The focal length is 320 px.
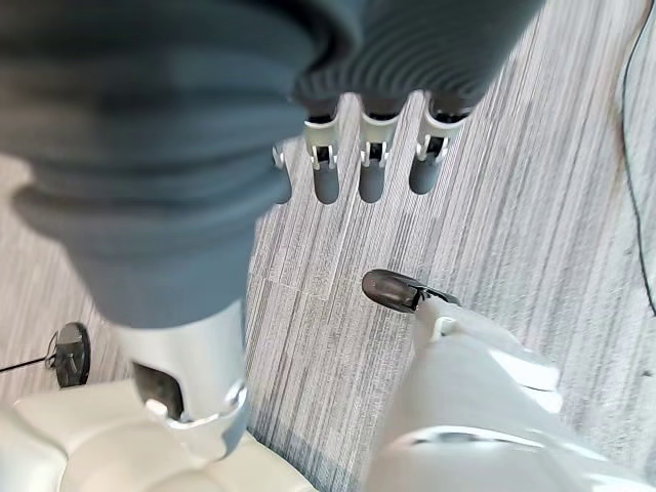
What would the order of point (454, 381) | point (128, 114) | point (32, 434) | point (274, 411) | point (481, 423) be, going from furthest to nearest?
point (274, 411)
point (32, 434)
point (454, 381)
point (481, 423)
point (128, 114)

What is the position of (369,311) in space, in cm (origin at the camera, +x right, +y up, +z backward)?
(12.1, -10.7, -69.3)

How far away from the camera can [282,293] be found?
0.846 m

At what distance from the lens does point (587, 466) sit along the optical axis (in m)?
0.112

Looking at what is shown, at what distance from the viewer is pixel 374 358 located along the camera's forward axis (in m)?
0.674

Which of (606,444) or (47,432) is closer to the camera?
(606,444)

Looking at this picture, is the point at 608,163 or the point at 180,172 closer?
the point at 180,172

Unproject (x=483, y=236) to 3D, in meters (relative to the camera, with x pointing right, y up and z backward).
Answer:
(0.311, 0.047, -0.593)

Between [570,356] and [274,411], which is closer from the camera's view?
[570,356]

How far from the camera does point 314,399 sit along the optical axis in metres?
0.746

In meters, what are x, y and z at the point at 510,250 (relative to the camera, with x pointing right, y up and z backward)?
(0.347, 0.019, -0.568)

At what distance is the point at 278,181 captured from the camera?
69 millimetres

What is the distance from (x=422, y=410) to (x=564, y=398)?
1.641 feet

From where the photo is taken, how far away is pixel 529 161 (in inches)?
22.41

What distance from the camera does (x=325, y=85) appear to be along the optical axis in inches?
2.79

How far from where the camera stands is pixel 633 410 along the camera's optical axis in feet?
1.519

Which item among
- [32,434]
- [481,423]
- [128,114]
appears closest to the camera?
[128,114]

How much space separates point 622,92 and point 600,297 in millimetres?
332

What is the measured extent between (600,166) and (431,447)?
604 millimetres

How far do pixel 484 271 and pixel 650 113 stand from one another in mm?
339

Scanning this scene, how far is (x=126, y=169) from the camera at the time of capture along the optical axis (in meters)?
0.045

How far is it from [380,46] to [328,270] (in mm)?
709

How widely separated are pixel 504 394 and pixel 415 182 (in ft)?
0.434
